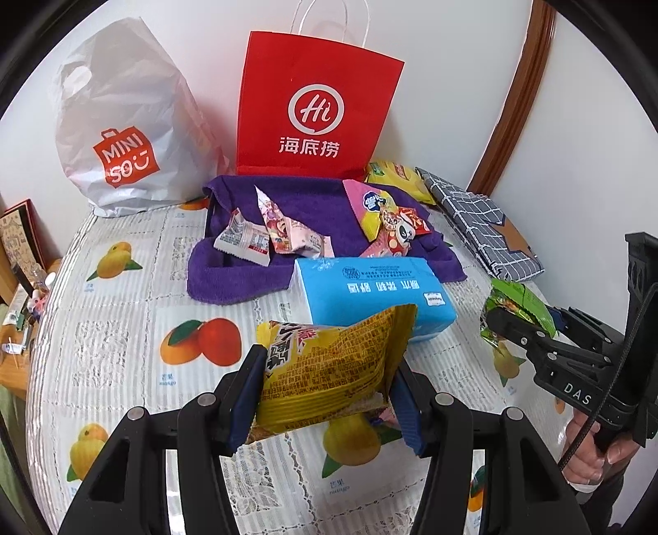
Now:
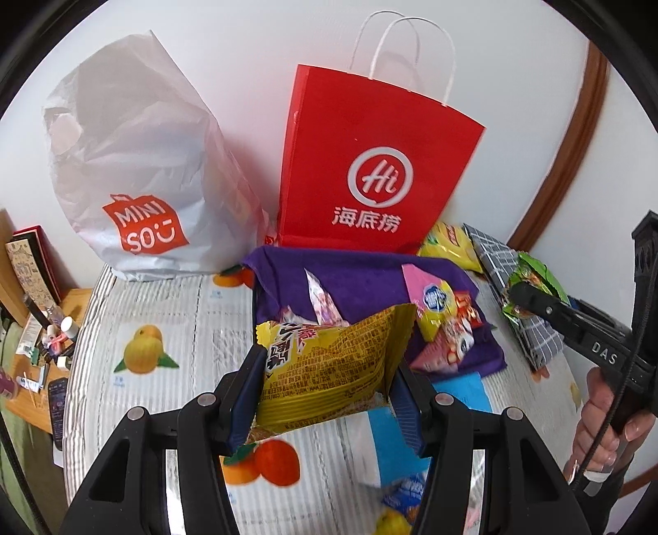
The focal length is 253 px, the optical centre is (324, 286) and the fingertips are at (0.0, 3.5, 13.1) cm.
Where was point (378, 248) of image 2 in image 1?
[323, 173]
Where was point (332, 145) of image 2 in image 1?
[272, 86]
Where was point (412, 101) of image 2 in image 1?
[336, 47]
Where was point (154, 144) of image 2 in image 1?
[139, 88]
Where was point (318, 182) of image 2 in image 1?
[264, 116]
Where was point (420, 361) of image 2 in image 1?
[366, 254]
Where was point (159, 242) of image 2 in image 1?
[135, 170]
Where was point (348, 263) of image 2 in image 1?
[297, 188]
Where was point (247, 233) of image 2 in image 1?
[208, 165]
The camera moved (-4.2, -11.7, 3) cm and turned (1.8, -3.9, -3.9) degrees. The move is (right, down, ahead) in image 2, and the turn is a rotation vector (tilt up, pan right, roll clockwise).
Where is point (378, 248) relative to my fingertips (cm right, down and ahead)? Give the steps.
Same point in image 1: (323, 173)
Lens distortion: too large to triangulate
Depth by eye ≈ 36.9 cm
Right of the camera ≈ 8.1 cm
Down from the camera ≈ -5.6 cm
Offset = (right, down, depth) - fingertips = (8.1, -5.6, 36.9) - (0.0, 3.5, 13.1) = (8.1, -9.1, 23.8) cm
Is that point where the fingertips would close? no
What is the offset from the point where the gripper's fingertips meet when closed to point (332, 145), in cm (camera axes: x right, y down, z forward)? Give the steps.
Same point in image 1: (272, 86)
Lens distortion: too large to triangulate
Depth by eye ≈ 24.3 cm
Right of the camera ≈ 0.8 cm
Down from the camera ≈ -15.2 cm
Offset = (right, down, depth) - fingertips = (0.8, -15.2, 24.3) - (0.0, 3.5, 13.1) = (0.8, -18.7, 11.2) cm
Is that point where the fingertips would close? no
